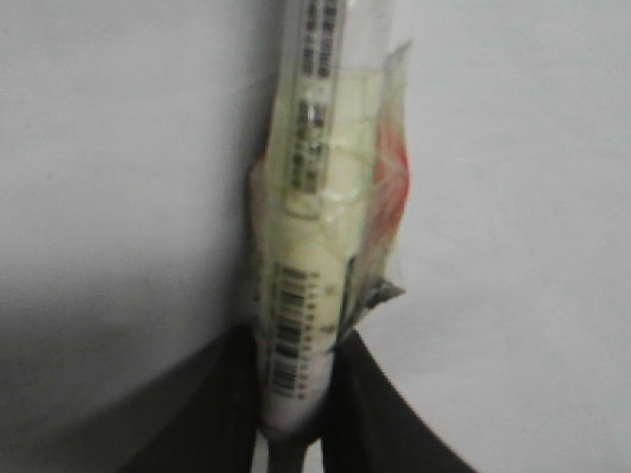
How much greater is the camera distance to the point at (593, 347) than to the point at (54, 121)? roughly 6.2 cm
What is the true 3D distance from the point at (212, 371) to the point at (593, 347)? roughly 10.7 cm
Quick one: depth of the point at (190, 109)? roughly 9.8 cm
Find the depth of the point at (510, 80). roughly 11.4 cm
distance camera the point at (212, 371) roughly 9.5 cm
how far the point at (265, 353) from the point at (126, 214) roughly 3.4 cm
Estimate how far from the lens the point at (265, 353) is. roughly 10.0 cm
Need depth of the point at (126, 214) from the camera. roughly 10.3 cm
